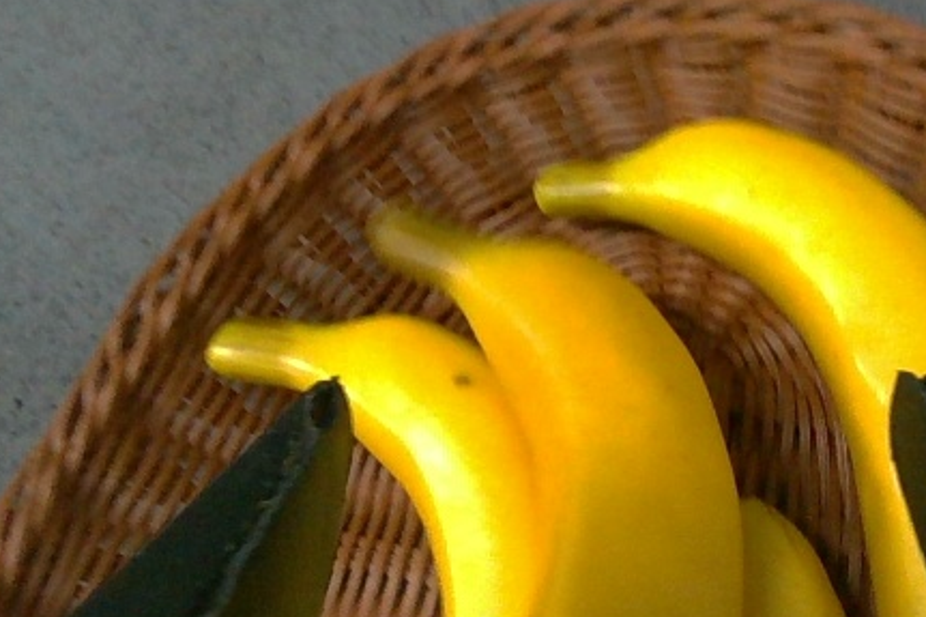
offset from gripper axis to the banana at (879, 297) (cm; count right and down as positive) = 7, 4
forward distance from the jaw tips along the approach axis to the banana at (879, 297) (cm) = 8
